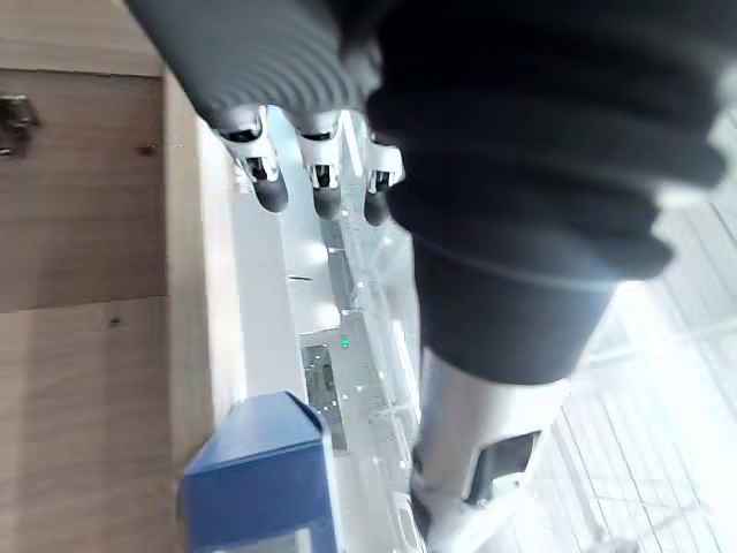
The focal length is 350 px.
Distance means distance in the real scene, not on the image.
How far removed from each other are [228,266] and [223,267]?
0.010 meters

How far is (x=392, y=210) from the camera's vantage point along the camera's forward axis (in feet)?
0.222

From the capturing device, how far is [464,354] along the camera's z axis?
66 mm

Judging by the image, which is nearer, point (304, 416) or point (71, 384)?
point (304, 416)

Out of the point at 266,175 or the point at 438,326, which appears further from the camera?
the point at 266,175

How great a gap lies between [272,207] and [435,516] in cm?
16.2

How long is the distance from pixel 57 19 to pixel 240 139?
0.108 m

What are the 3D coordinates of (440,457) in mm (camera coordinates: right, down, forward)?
(15, 41, 84)

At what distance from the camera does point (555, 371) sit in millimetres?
66

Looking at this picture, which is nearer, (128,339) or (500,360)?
(500,360)

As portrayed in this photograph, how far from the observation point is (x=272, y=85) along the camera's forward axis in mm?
81

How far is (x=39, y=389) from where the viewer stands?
290 mm

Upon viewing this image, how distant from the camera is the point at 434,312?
0.067 m

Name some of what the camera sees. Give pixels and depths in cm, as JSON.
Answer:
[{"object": "black ribbed cover", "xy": [518, 174], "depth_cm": 4.7}]

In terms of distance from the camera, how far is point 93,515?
0.264m

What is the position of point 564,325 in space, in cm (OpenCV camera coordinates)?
(3.2, 0.7, 6.0)

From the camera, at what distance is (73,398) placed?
295 millimetres
